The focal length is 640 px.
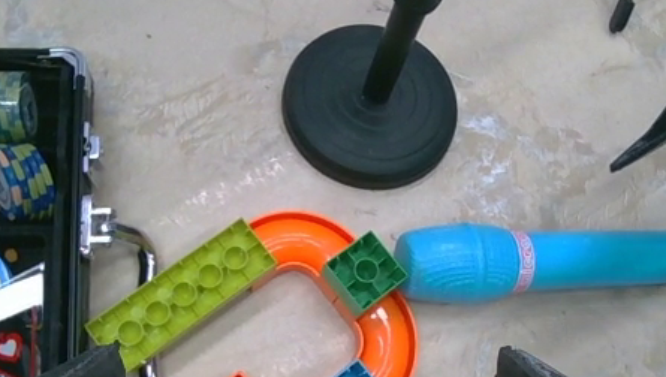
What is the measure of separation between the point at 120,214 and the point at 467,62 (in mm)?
244

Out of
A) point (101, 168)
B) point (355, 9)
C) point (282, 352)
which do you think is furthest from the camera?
point (355, 9)

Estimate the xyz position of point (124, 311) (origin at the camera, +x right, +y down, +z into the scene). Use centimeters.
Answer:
(-10.4, 6.2, 31.7)

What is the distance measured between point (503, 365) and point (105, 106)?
31.3cm

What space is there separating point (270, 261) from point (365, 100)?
118mm

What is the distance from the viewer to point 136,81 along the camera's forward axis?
1.298 ft

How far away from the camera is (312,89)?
1.298 ft

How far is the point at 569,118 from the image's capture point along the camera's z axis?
0.435 metres

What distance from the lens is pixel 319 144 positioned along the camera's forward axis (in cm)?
38.4

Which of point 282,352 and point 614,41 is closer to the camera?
point 282,352

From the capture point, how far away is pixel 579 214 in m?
0.408

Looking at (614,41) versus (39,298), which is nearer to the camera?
(39,298)

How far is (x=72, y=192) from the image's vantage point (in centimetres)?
32.3

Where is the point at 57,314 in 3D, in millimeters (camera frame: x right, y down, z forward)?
(-128, 59, 295)

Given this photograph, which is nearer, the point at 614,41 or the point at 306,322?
the point at 306,322

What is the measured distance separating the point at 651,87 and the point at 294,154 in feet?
0.860

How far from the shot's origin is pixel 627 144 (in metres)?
0.435

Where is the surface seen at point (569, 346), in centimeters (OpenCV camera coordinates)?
(14.1, 9.4, 37.2)

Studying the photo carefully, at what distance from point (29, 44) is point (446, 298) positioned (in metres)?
0.287

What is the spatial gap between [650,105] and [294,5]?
255 mm

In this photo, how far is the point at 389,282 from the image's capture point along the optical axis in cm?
33.8

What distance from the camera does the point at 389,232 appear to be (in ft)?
1.256

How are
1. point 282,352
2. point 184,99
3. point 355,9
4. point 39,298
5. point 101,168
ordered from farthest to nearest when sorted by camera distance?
1. point 355,9
2. point 184,99
3. point 101,168
4. point 282,352
5. point 39,298
